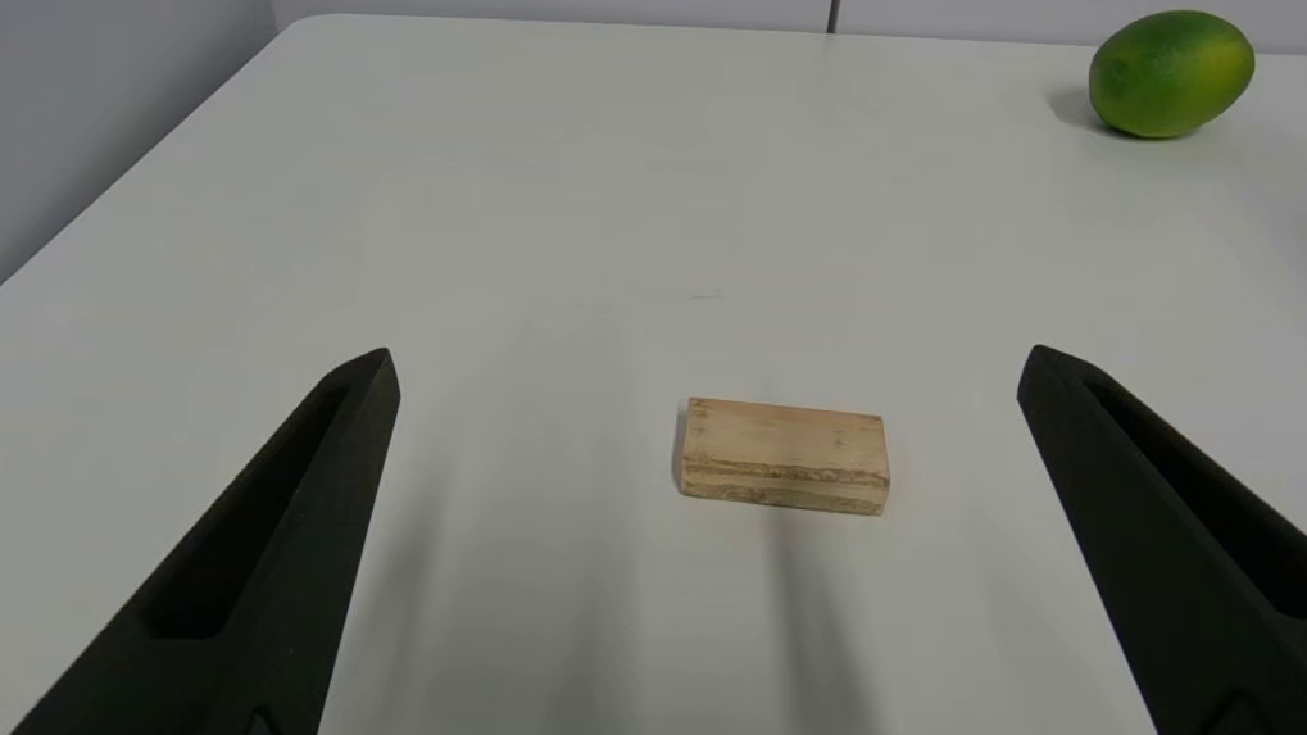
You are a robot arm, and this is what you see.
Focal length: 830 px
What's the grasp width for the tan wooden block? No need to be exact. The tan wooden block: about 0.03 m.
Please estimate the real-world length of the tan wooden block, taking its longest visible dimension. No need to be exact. Looks like 0.06 m.
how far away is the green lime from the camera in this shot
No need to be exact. I'd say 0.43 m.
